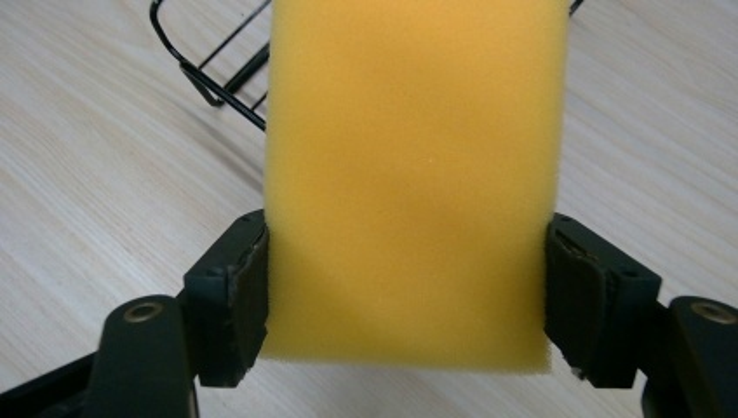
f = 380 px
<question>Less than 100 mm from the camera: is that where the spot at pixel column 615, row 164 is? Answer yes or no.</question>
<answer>no</answer>
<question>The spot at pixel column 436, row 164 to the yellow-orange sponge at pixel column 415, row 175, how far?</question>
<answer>0.5 cm</answer>
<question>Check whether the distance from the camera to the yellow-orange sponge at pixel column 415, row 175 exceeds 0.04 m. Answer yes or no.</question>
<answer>yes</answer>
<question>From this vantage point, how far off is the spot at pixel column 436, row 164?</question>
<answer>8.8 cm</answer>
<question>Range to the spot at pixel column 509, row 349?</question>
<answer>9.0 cm</answer>
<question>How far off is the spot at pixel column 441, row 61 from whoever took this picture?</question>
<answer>8.7 cm</answer>
